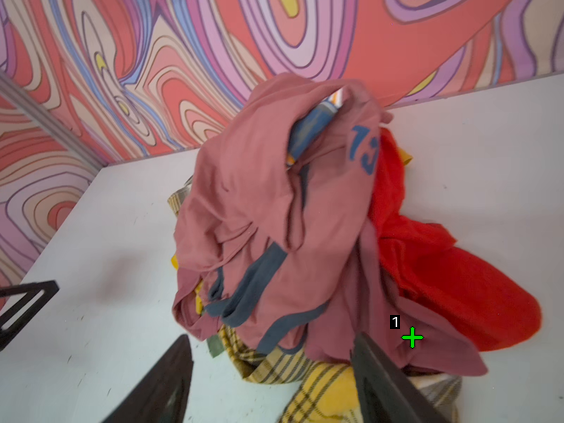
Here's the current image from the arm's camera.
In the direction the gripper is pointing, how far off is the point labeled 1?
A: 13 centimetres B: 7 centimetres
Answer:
B
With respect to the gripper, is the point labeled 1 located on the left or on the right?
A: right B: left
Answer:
A
